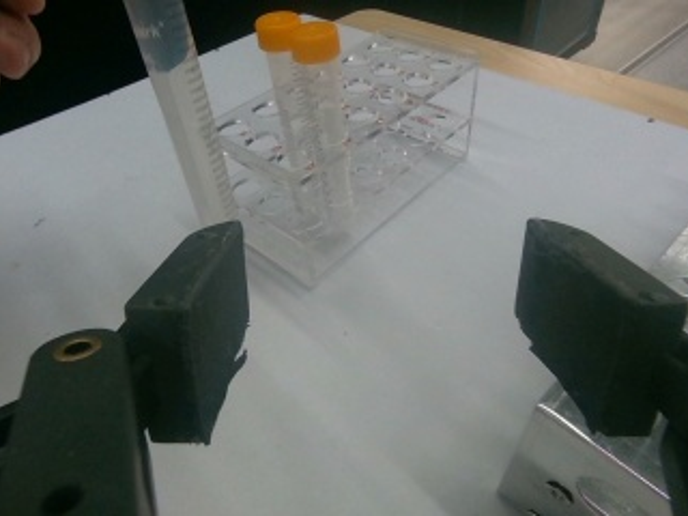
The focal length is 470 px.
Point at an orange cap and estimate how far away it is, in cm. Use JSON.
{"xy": [314, 37], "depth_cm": 19.2}
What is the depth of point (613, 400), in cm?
7.2
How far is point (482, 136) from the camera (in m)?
0.346
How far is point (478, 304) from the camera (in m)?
0.241
